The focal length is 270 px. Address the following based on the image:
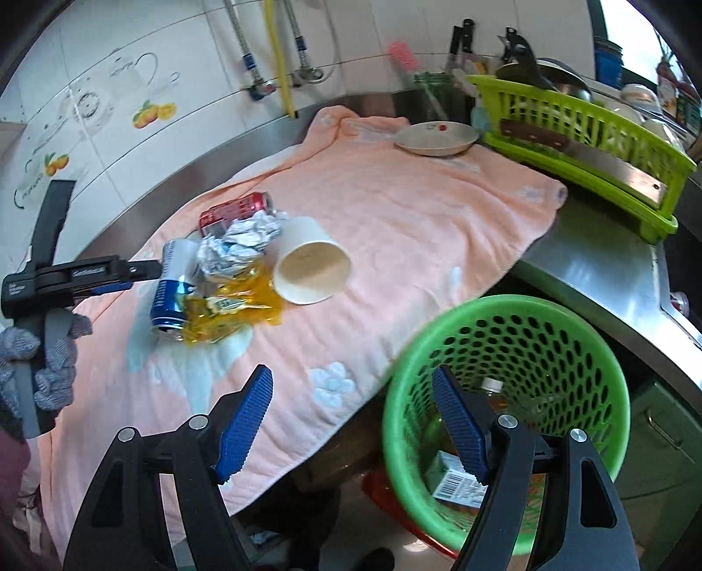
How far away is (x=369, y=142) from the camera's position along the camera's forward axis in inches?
21.85

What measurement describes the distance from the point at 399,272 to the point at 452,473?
22.7cm

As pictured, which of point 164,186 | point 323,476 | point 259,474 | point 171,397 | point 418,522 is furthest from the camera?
point 323,476

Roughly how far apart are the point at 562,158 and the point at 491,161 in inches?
5.06

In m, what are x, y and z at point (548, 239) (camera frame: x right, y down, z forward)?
(0.252, -0.075, 0.270)

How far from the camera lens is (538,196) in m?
0.296

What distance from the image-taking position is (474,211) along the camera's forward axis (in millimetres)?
307

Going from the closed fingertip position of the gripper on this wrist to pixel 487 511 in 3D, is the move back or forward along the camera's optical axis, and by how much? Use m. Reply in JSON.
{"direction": "back", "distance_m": 0.089}

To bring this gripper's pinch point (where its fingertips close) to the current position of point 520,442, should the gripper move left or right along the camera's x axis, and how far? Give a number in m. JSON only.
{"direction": "right", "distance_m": 0.050}

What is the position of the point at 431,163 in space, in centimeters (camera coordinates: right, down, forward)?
(14.6, -24.4, 42.8)

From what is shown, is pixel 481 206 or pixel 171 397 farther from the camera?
pixel 481 206

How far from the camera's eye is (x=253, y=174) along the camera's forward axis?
507 mm

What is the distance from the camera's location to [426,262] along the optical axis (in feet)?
0.906

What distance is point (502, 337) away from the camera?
29.8cm

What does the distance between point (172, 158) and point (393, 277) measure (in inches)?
20.92

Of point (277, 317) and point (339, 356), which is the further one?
point (277, 317)

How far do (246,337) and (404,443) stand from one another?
18.3cm

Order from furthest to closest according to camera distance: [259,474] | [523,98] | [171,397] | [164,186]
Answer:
[164,186] → [523,98] → [171,397] → [259,474]

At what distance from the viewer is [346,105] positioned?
0.611 metres

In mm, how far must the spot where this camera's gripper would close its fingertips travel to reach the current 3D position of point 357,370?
104

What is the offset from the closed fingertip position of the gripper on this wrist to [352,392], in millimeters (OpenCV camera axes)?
(1, 46, 101)

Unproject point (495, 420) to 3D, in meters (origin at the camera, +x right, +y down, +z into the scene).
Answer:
(0.047, 0.040, 0.072)

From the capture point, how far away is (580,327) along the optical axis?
220 millimetres

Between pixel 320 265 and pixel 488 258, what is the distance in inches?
7.39

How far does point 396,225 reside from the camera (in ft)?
1.060

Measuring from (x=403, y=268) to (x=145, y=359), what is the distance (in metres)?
0.339
